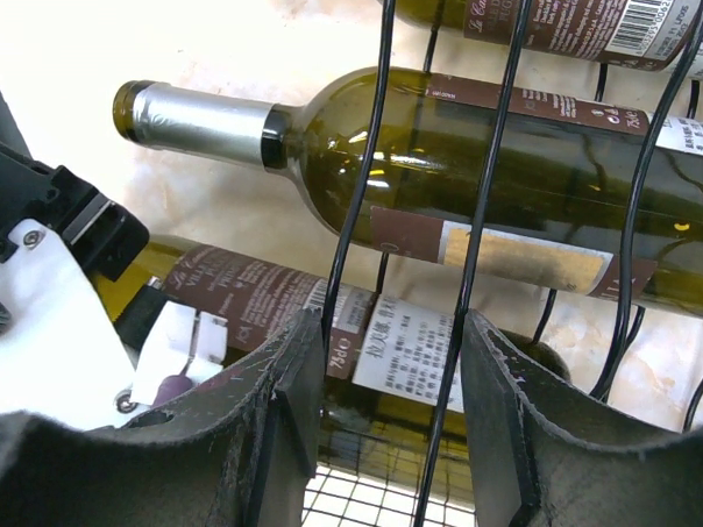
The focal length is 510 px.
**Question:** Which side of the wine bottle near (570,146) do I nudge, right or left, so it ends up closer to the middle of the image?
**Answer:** right

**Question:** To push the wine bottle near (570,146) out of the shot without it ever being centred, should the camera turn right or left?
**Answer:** left

